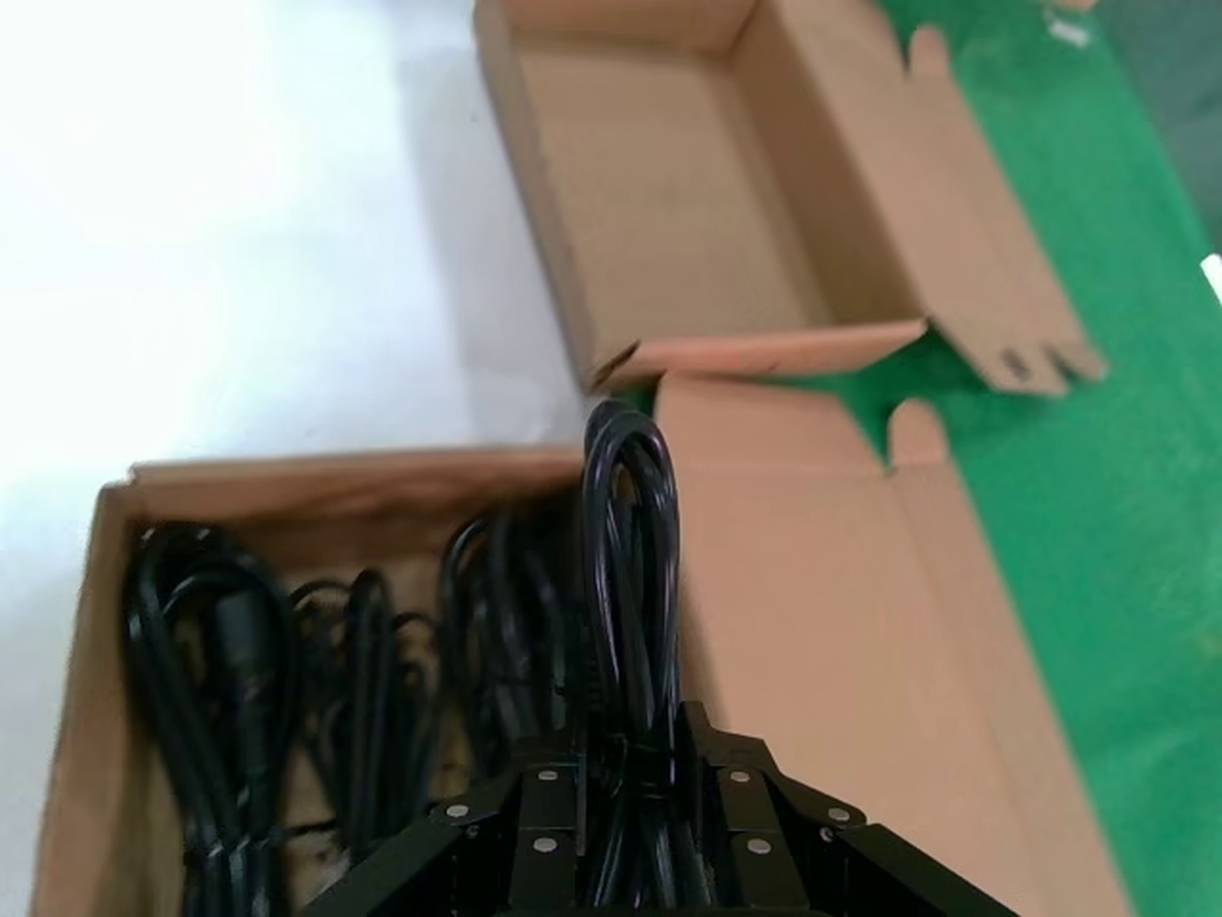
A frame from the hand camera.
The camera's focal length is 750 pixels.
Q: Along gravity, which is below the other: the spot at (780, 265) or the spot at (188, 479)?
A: The spot at (780, 265)
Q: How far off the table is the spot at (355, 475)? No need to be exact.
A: 5 centimeters
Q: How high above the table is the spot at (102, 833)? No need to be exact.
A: 3 centimeters
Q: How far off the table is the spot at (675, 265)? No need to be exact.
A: 0 centimeters
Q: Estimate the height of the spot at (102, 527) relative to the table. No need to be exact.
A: 5 centimeters
